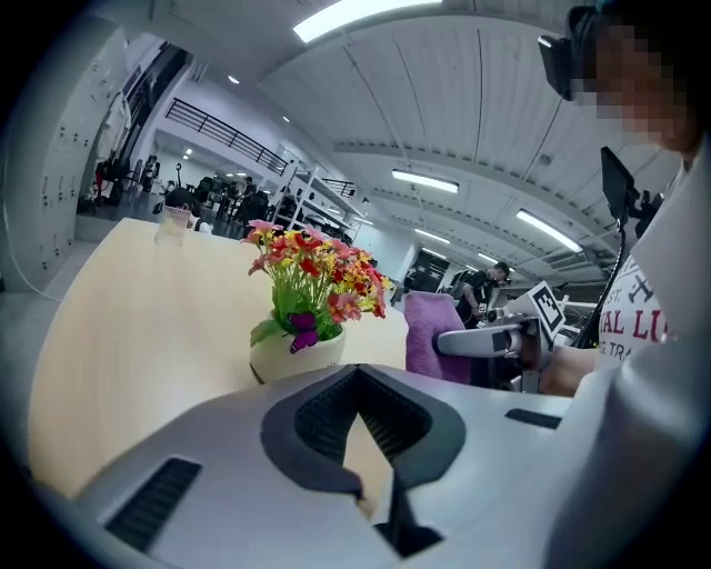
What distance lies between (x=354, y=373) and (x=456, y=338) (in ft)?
0.418

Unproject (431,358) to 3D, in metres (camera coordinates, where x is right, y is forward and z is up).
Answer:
(0.084, 0.168, -0.082)

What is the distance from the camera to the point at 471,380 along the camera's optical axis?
0.167 metres

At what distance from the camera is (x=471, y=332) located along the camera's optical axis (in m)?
0.158

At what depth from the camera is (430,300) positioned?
0.679 ft

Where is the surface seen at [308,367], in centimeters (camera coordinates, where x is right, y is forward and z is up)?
(-5.6, 18.3, -9.9)

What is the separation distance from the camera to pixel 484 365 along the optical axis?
0.166m

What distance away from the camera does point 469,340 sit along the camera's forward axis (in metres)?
0.157

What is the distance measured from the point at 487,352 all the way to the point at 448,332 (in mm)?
49

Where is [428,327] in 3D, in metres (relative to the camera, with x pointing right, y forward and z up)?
(0.086, 0.186, -0.051)

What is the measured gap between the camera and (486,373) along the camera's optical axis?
0.539 feet

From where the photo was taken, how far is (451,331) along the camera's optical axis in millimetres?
170

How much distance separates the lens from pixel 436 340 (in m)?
0.179

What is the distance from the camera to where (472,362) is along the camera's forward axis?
0.168 metres
